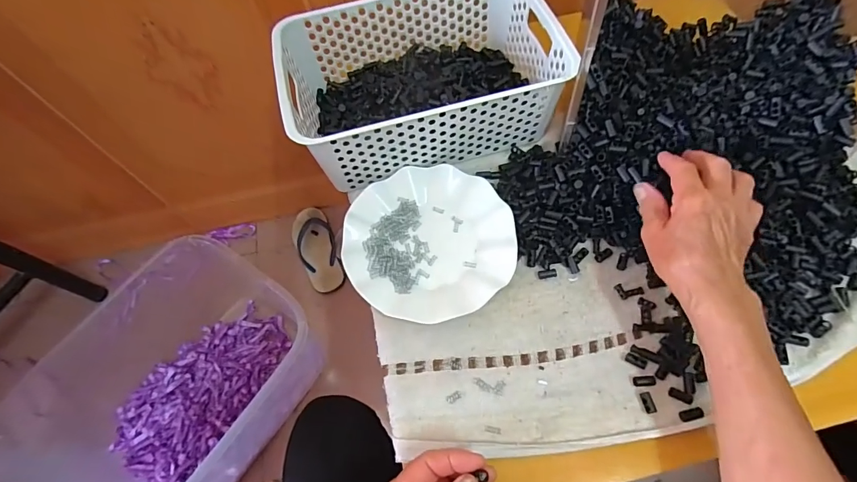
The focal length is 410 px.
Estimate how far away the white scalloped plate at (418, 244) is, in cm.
45.2
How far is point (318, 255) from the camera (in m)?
0.986
